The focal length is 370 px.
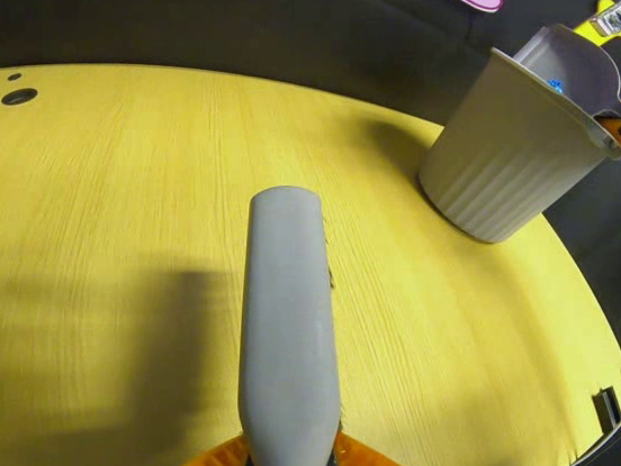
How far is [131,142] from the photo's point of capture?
352 mm

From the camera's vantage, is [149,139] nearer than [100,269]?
No

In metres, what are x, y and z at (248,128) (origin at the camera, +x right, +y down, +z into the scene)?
(-0.079, -0.154, 0.444)

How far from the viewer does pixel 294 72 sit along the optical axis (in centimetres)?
57.2

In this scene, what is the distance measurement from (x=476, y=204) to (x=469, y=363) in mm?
225

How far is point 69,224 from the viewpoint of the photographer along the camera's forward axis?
25.3 centimetres

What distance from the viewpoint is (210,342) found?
9.06 inches

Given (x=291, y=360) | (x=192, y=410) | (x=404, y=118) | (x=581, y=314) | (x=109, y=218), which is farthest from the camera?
(x=404, y=118)

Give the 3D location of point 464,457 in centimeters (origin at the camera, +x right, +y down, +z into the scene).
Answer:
(13.2, 20.6, 22.4)

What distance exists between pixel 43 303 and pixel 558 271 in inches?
27.12

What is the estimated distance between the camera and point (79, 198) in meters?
0.28

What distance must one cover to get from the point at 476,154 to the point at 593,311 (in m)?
0.40

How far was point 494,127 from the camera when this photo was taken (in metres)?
0.37

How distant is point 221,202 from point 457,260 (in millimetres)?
280

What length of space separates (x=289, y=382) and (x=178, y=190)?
0.879 ft

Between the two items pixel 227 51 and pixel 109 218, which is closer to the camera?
pixel 109 218

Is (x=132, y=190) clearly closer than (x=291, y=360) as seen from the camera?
No

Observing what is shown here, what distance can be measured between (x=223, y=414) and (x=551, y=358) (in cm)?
39.3

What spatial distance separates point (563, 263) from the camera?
1.770ft

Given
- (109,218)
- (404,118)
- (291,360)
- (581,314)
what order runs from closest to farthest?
(291,360), (109,218), (581,314), (404,118)

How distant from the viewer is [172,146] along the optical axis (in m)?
0.37

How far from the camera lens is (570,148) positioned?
1.035ft

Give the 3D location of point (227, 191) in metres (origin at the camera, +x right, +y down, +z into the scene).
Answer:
(-0.081, -0.047, 0.348)
